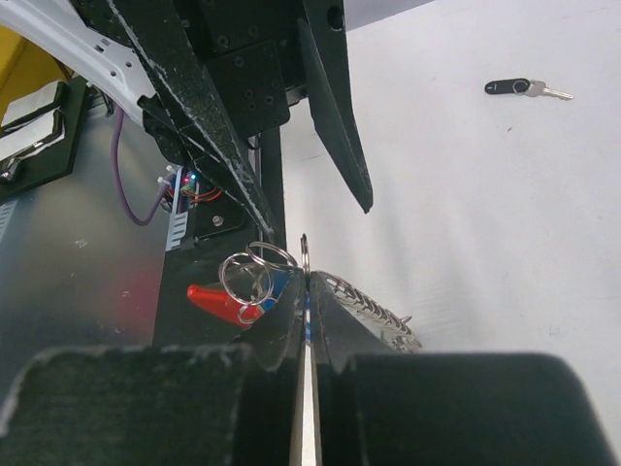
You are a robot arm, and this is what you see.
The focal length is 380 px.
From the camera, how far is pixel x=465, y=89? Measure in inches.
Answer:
18.4 in
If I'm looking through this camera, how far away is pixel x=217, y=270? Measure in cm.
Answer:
44.9 cm
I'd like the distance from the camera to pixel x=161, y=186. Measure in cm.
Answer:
54.9 cm
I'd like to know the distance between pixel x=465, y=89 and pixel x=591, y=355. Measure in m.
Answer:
0.328 m
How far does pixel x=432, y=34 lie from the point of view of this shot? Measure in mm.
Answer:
537 mm
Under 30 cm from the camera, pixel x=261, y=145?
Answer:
no
